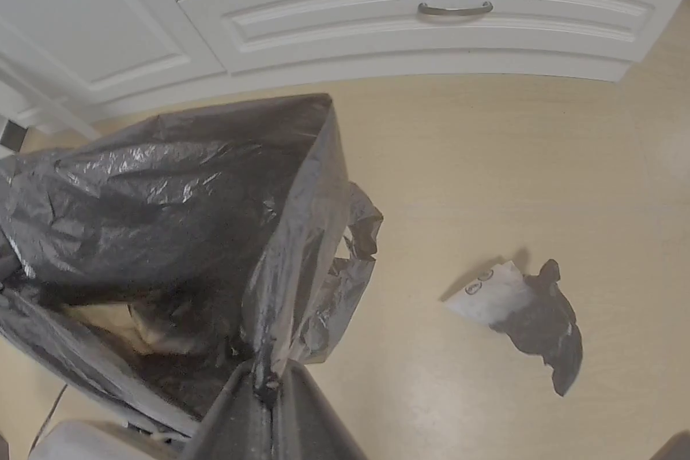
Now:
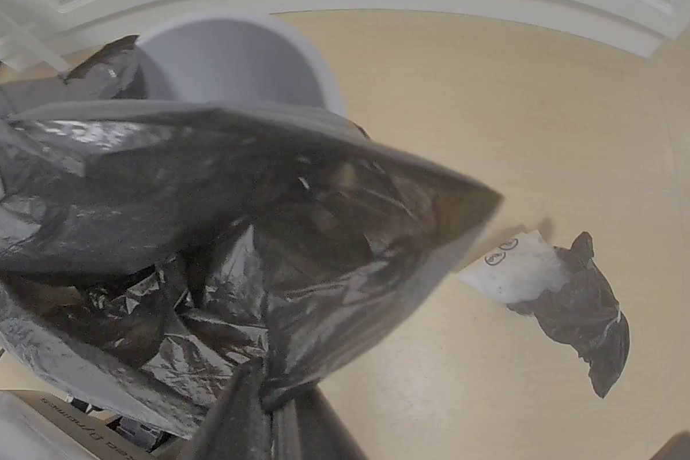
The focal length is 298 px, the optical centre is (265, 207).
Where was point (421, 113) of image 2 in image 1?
[406, 170]
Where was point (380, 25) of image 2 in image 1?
[369, 92]
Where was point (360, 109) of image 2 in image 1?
[356, 170]
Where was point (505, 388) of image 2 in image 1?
[496, 396]
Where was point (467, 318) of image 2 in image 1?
[456, 339]
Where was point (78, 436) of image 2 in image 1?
[145, 450]
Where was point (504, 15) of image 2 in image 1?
[476, 70]
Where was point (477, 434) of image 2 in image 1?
[476, 438]
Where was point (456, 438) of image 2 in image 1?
[457, 442]
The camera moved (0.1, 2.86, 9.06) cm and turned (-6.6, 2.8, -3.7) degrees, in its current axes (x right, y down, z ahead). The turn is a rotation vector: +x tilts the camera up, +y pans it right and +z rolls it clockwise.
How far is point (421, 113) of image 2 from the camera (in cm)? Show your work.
Same point in image 1: (406, 170)
Lens distortion: too large to triangulate
Depth ≈ 37.3 cm
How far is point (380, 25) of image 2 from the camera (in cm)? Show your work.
Same point in image 1: (369, 92)
Lens distortion: too large to triangulate
Depth ≈ 41.3 cm
